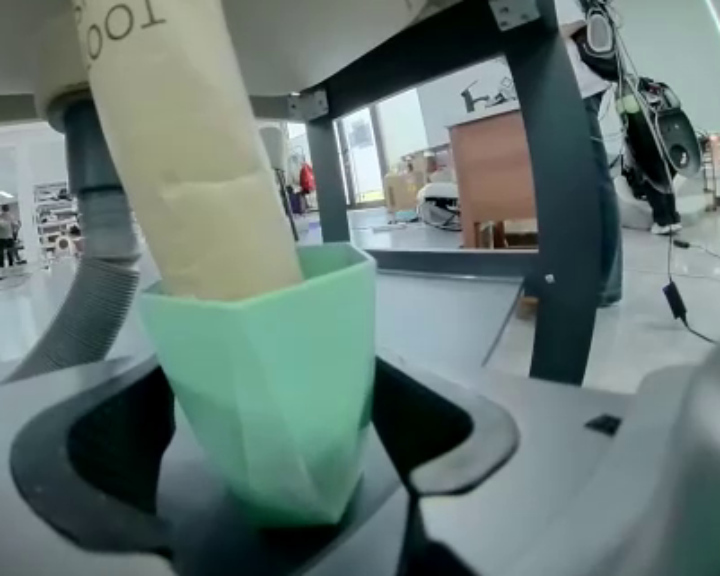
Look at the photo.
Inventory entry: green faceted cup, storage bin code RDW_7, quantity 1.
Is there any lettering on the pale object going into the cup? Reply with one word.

Yes

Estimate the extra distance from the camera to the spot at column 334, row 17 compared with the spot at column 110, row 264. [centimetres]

around 3.0 cm

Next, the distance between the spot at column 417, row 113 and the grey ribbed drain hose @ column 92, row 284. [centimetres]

around 459.5 cm

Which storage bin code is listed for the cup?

Bin code RDW_7

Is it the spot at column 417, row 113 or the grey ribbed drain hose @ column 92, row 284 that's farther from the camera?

the spot at column 417, row 113

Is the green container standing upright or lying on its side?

The green container is standing upright.

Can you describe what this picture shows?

A pale tube-shaped object with printed letters reaches into a green angular cup held between dark gripper jaws, with a ribbed grey hose, a dark frame and a bright workspace behind.

